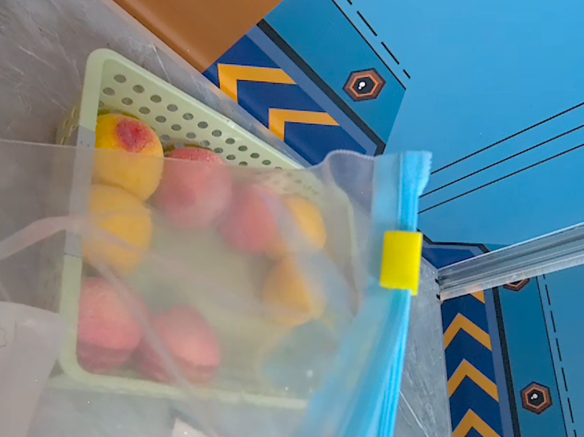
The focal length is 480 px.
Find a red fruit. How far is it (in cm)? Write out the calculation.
Pixel: (195, 185)
Edge pixels: (183, 228), (207, 149)
Size in the image = √((207 − 183)² + (228 − 149)²) = 83 px
Real size ≈ 6.7 cm
Depth = focal length × real size / size in the image = 480 × 6.7 / 83 = 38.7 cm
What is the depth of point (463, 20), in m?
0.479
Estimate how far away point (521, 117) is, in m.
0.583
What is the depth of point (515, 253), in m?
0.818
